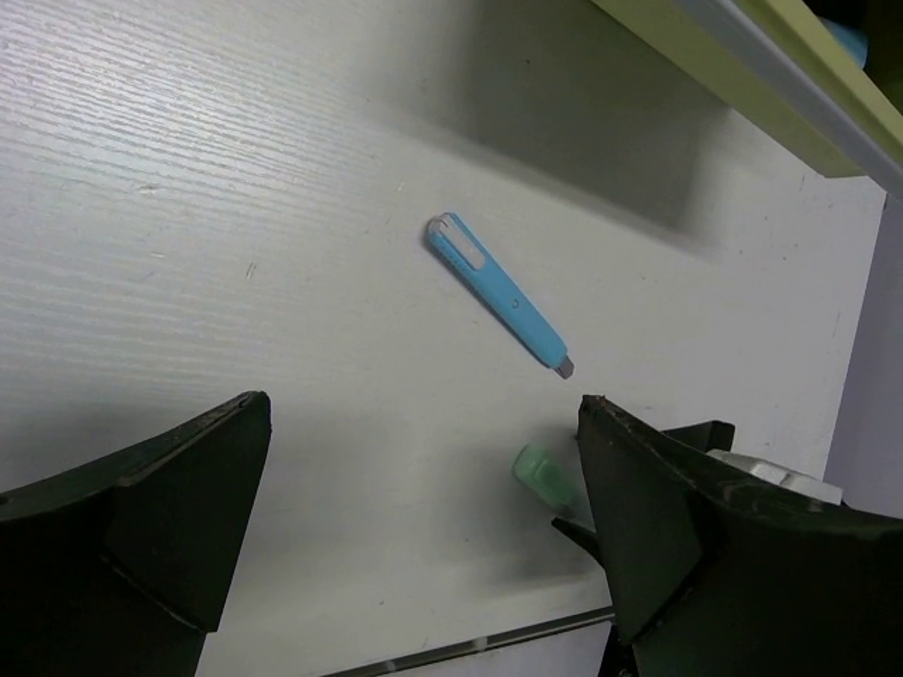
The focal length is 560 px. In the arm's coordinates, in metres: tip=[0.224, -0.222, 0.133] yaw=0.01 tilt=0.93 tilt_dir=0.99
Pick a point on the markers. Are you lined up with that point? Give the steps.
Markers: at (498, 291)
Spot straight below the gripper: (269, 348)
Gap right in the image ≈ 0.120 m
Gap up in the image ≈ 0.022 m
Image right, in the arm's axes = (cos(yaw), sin(yaw)) = (cos(0.01), sin(0.01)) = (1.000, 0.010)
Image up, in the arm's axes = (-sin(yaw), cos(yaw)) = (-0.010, 1.000)
Move = gap right × image right + gap up × image up = 0.120 × (1.000, 0.010) + 0.022 × (-0.010, 1.000) = (0.120, 0.023) m
Goal = tip + move = (0.224, -0.222) + (0.120, 0.023) = (0.344, -0.199) m
Length of the move = √(0.120² + 0.023²) = 0.122 m
Lined up (within 0.02 m)? 0.122 ≥ 0.02, so no
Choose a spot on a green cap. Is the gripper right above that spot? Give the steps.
Green cap: at (548, 477)
Spot straight below the gripper: (269, 348)
Gap right in the image ≈ 0.169 m
Gap up in the image ≈ -0.098 m
Image right, in the arm's axes = (cos(yaw), sin(yaw)) = (cos(0.01), sin(0.01)) = (1.000, 0.010)
Image up, in the arm's axes = (-sin(yaw), cos(yaw)) = (-0.010, 1.000)
Move = gap right × image right + gap up × image up = 0.169 × (1.000, 0.010) + (-0.098) × (-0.010, 1.000) = (0.170, -0.096) m
Goal = tip + move = (0.224, -0.222) + (0.170, -0.096) = (0.394, -0.318) m
Length of the move = √(0.170² + (-0.096)²) = 0.195 m
Lined up (within 0.02 m)? 0.195 ≥ 0.02, so no
